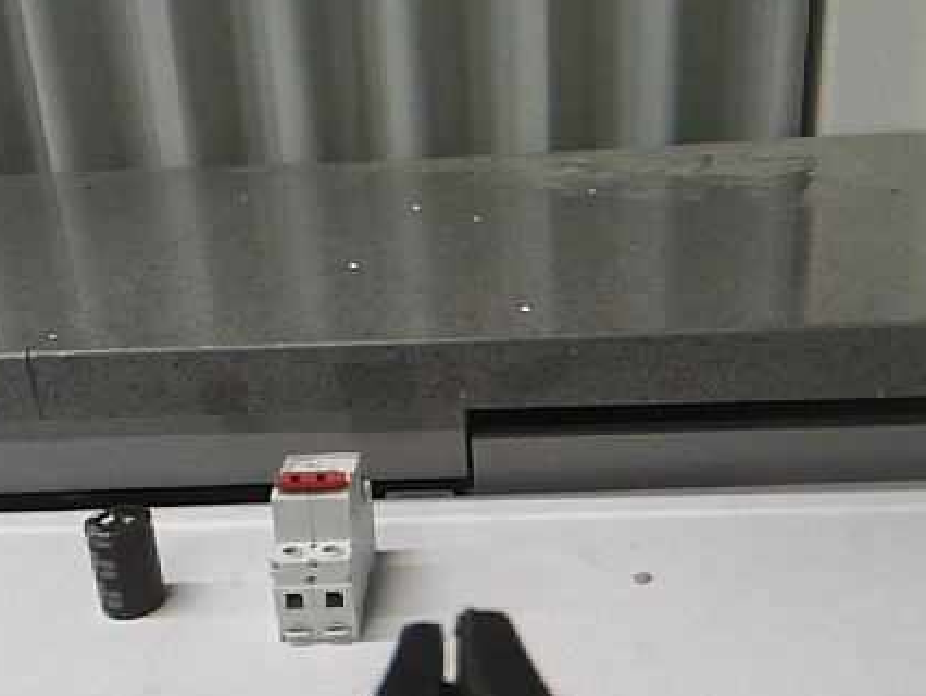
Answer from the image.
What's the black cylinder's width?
Maybe 3 centimeters.
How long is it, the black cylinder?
around 5 centimeters
